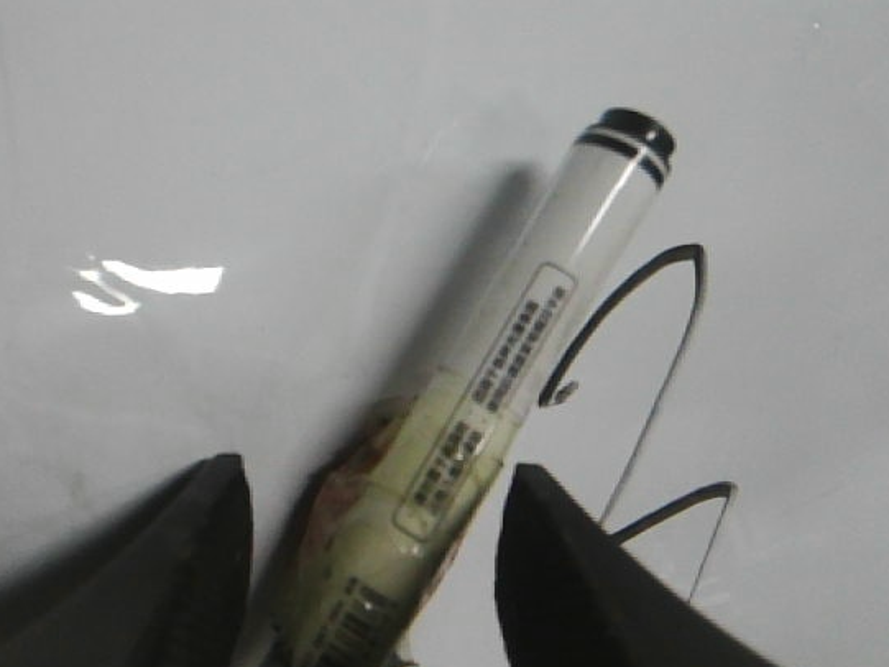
Q: how far to the marker from the fingertips
Use centimetres. Roughly is fine.
A: Around 1 cm
